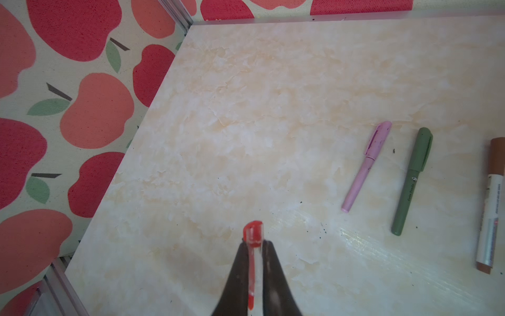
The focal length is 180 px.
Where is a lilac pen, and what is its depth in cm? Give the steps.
Position in the image: (365, 169)
Endpoints: (343, 211), (386, 121)
Size in the image = √((386 - 343)² + (211 - 121)²) = 100 px
Actual size ≈ 13.7 cm
Depth = focal length × actual size / size in the image = 180 × 13.7 / 100 = 24.7 cm
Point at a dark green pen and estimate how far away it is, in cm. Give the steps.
Position in the image: (411, 183)
Endpoints: (397, 235), (427, 128)
Size in the image = √((427 - 397)² + (235 - 128)²) = 111 px
Actual size ≈ 13.8 cm
Depth = focal length × actual size / size in the image = 180 × 13.8 / 111 = 22.4 cm
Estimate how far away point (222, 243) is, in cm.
30.7
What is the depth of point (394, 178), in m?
0.242
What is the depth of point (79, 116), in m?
0.427
